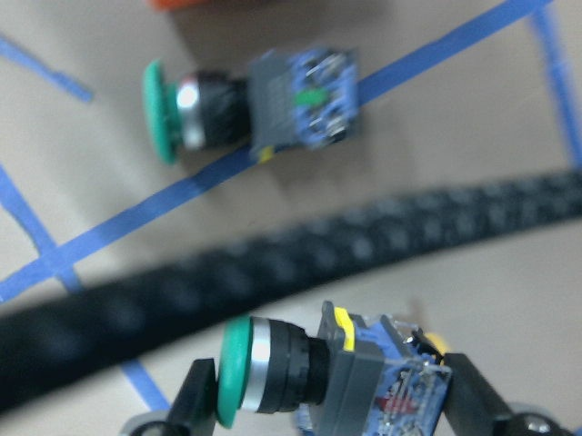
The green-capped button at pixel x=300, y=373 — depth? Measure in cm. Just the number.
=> 13.0
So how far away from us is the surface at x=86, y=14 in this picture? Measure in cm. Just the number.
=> 17.1
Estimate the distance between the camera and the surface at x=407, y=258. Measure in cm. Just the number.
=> 21.1
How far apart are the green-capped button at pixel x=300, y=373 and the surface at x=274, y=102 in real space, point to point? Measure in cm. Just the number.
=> 9.7
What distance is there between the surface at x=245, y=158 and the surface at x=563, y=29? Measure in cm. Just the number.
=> 15.8
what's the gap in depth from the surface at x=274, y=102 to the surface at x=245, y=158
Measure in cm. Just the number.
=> 3.3
